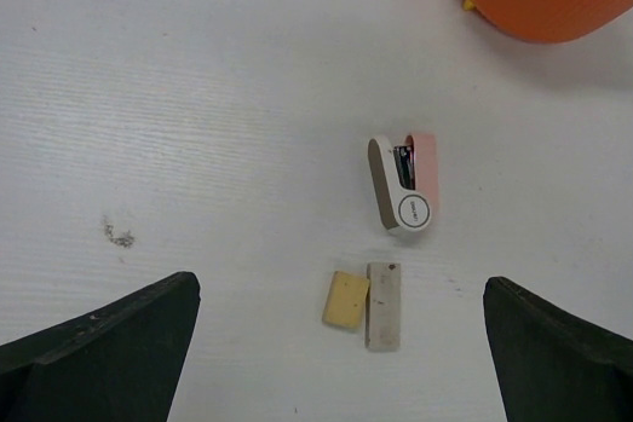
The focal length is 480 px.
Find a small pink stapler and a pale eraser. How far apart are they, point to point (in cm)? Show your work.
Small pink stapler: pixel (404, 171), depth ≈ 29.9 cm
Pale eraser: pixel (383, 312), depth ≈ 29.6 cm
Offset across the image ≈ 9.0 cm
Depth offset = 29.9 − 29.6 = 0.3 cm
Distance = √(offset across the image² + depth offset²) = √(9.0² + 0.3²) = 9.0 cm
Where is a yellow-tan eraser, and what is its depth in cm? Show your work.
Pixel: (345, 301)
Edges: (340, 327), (352, 275)
Size in the image = √((352 − 340)² + (327 − 275)²) = 53 px
Physical size ≈ 3.2 cm
Distance = focal length × physical size / size in the image = 480 × 3.2 / 53 = 29.0 cm
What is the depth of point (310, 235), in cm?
30.0
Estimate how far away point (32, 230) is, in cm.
26.1
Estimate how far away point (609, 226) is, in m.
0.359
